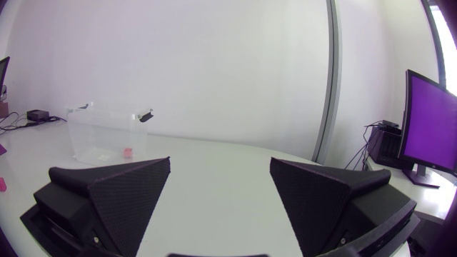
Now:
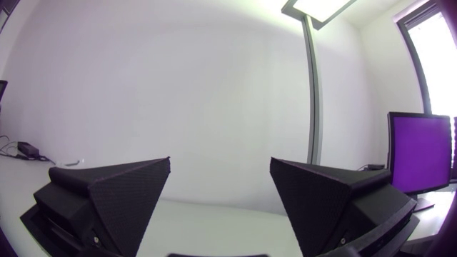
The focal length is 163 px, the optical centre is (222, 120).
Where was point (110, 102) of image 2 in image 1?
[119, 44]
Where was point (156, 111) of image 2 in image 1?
[168, 45]
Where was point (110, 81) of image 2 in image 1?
[118, 24]
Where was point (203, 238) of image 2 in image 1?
[218, 173]
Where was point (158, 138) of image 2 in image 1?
[171, 73]
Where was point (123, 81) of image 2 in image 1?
[131, 22]
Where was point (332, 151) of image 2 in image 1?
[348, 98]
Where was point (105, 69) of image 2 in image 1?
[111, 15]
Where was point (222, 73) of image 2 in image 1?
[236, 7]
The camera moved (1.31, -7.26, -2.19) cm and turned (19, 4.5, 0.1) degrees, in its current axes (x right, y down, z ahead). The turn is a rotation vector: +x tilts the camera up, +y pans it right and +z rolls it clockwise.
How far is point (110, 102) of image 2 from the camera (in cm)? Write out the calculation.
In image 1: (119, 44)
Lens distortion: too large to triangulate
Depth ≈ 74.2 cm
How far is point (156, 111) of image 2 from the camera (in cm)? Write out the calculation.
In image 1: (168, 45)
Lens distortion: too large to triangulate
Depth ≈ 78.9 cm
